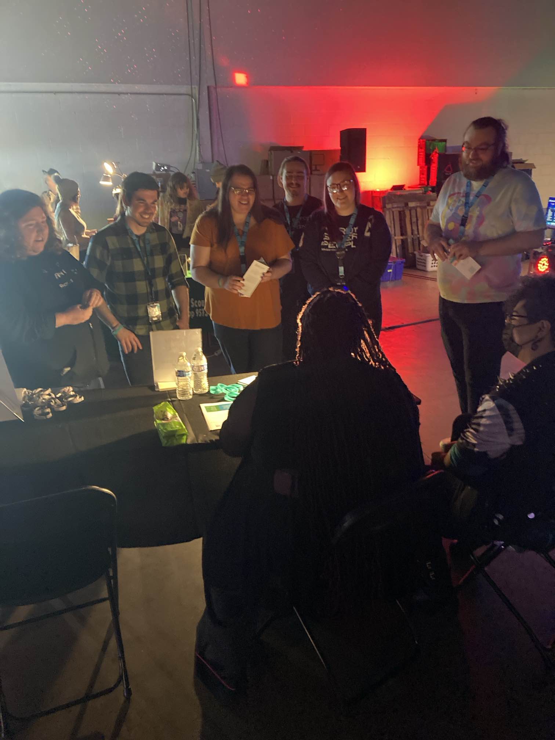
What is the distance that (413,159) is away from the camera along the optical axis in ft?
27.2

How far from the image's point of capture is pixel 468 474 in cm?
145

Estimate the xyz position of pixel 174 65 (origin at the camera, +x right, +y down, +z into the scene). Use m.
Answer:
(-1.29, -3.80, 6.21)

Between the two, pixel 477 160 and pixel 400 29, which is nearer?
pixel 477 160

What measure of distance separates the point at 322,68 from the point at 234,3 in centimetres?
189

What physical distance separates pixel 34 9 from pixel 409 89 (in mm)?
5412

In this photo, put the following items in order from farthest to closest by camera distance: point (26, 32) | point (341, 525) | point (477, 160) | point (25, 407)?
point (26, 32), point (477, 160), point (25, 407), point (341, 525)

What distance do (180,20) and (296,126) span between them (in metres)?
2.62

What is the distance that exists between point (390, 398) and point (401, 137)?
8.02m

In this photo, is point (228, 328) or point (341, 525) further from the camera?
point (228, 328)

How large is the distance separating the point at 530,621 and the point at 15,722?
5.48 feet

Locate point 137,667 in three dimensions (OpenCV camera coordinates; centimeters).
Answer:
(-45, 96, 160)

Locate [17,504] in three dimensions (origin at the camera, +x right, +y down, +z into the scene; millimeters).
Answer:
(-609, 316, 1167)

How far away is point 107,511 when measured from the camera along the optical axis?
1.38m

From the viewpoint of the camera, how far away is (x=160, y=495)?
5.67 feet

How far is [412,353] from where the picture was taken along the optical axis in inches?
169

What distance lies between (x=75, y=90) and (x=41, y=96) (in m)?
0.43

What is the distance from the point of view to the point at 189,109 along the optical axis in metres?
6.89

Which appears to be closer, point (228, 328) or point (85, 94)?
point (228, 328)

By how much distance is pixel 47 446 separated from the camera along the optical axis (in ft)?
5.23

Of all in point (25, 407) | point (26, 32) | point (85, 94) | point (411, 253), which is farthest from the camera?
point (411, 253)

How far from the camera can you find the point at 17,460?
1.52m

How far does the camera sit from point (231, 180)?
246cm
